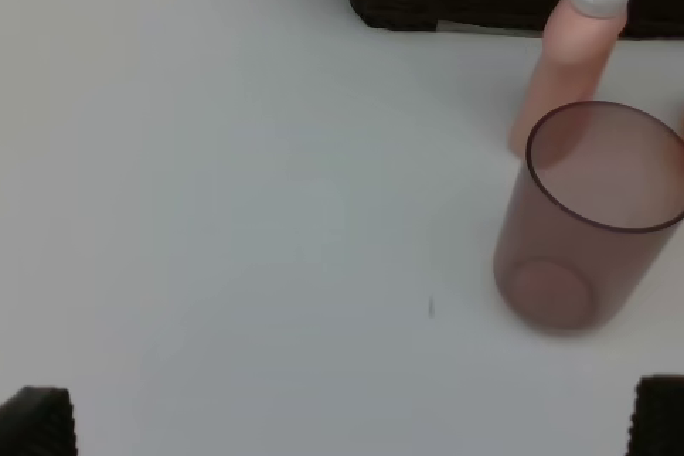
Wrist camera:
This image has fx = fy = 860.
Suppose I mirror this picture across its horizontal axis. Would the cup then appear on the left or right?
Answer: Right
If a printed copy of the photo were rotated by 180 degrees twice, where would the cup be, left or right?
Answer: Right
